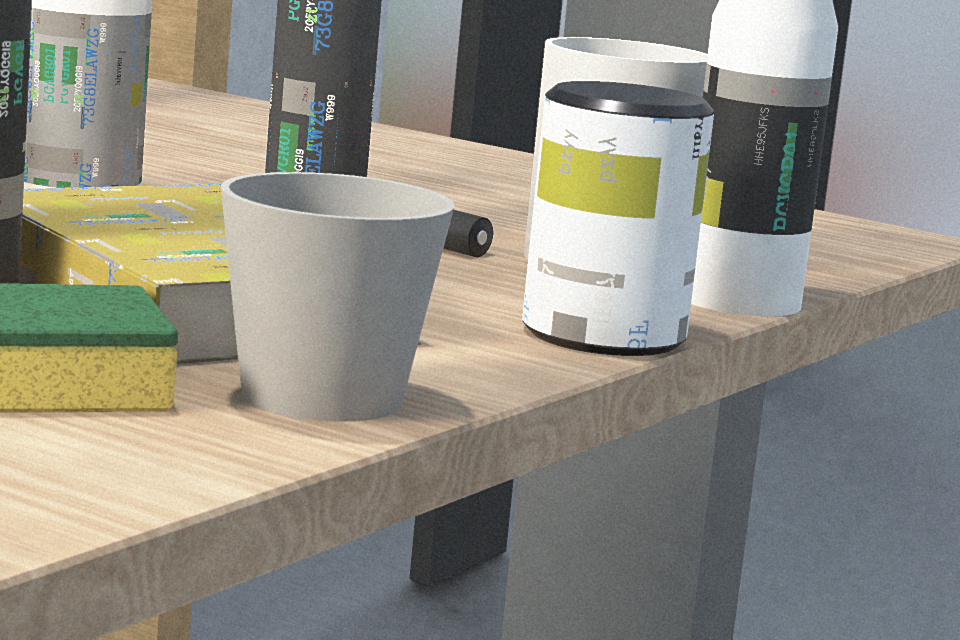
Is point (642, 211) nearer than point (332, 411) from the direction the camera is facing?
No

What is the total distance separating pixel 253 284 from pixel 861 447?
122.93 inches

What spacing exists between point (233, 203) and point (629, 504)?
180.8 cm

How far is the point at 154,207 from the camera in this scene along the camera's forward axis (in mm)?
1007

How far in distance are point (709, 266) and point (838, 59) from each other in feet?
11.661

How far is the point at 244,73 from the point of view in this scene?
224.95 inches

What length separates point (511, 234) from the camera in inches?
47.00

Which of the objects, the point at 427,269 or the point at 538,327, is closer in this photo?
the point at 427,269

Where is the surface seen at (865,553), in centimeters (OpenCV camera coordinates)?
(57.3, 34.7, 327.6)

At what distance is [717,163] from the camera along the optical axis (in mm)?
1048

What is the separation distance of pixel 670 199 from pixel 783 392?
324.8cm

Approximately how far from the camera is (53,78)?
111.1 centimetres

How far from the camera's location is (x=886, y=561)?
3.249 m

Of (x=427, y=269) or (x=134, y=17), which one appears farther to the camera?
(x=134, y=17)

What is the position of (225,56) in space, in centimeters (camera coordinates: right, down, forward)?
(-28.1, -29.1, 243.2)

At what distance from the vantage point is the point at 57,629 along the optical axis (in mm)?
654

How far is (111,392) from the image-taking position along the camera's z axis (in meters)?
0.799

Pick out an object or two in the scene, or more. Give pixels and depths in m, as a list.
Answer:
- cup (330,289): 0.796 m
